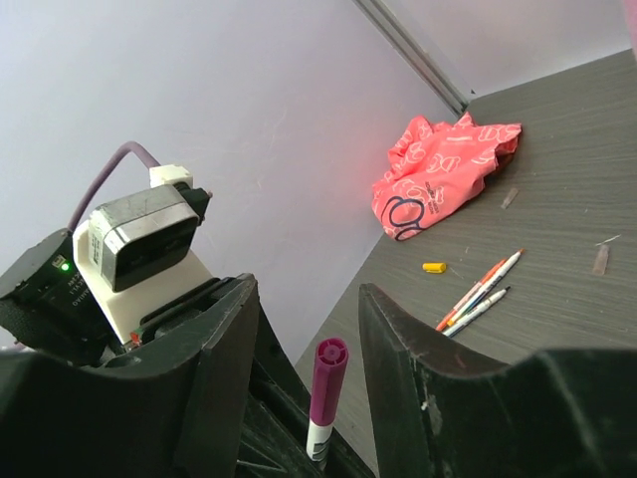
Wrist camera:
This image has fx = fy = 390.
[INFO] the cap z distance from camera: 5.5 inches.
[INFO] the cap grip opening: 0.4 inches.
